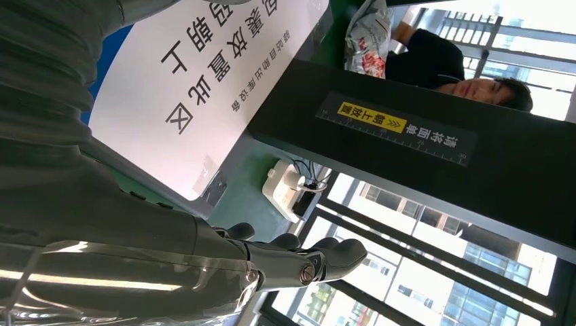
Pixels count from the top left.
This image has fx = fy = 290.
<question>What's the 3D distance the surface at 164,199 to the surface at 91,151?</question>
<answer>Straight line: 12.1 centimeters.</answer>
<question>Is the surface at 400,163 in excess of 30 centimeters from the lens?</question>
<answer>Yes.</answer>
<question>How far from the camera would you say the surface at 164,199 is?</question>
<answer>It's roughly 37.0 centimeters from the lens.</answer>
<question>The surface at 91,151 and the surface at 516,179: which is further from the camera?</question>
<answer>Probably the surface at 516,179.</answer>
